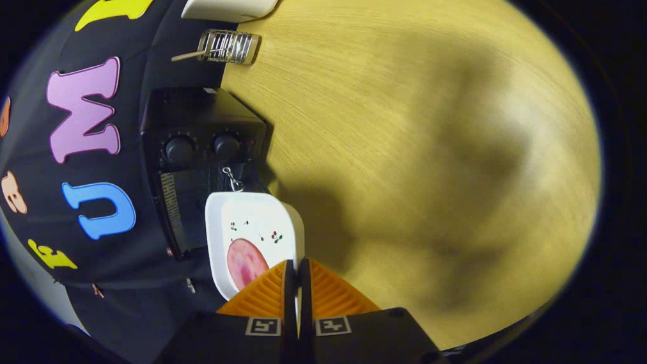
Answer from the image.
### Not the pixel distance, the real one: how far is the spot at (353, 238) from the toaster oven at pixel (199, 151)? [centimeters]
23.5

### Not the pixel distance, the real one: how far is the spot at (451, 264) from the pale wood-grain table at pixel (429, 132)? [centimeters]
14.1

### Not the pixel distance, the real one: how far is the spot at (331, 99) from the spot at (282, 98)? [centimeters]
9.0

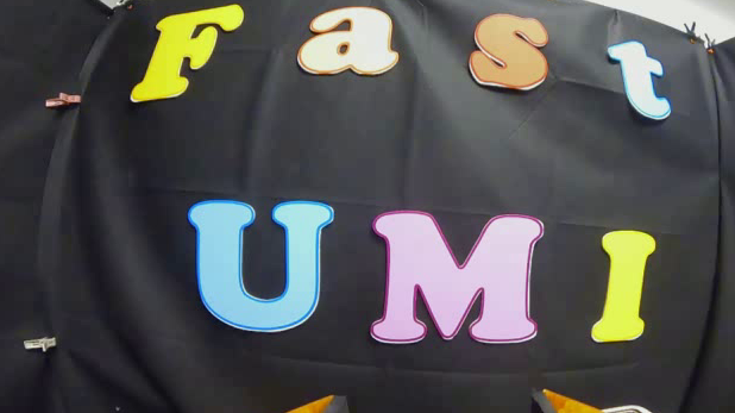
### Not the pixel distance, the real one: how far is the spot at (613, 66) from the spot at (463, 310)? [centimeters]
79.1

### Not the pixel distance, the real one: how far is the spot at (624, 218) from the spot at (692, 30)? [centimeters]
83.3

### Not the pixel distance, the real one: how far is the spot at (387, 371) from the spot at (639, 319)? [centimeters]
60.4

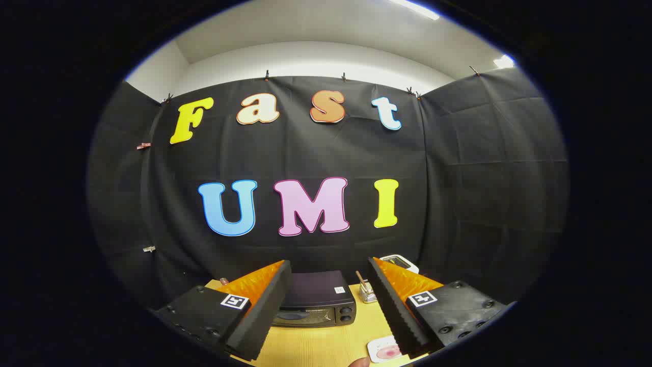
### Not the pixel distance, the real one: how far is the spot at (312, 114) from the spot at (436, 99)? [centimeters]
86.7

### Not the pixel distance, the real one: how far is the spot at (288, 114) from the spot at (419, 196)? [centimeters]
92.6

### Not the pixel distance, the real one: how far is the spot at (272, 189) from the spot at (421, 84)? [centimeters]
153.1

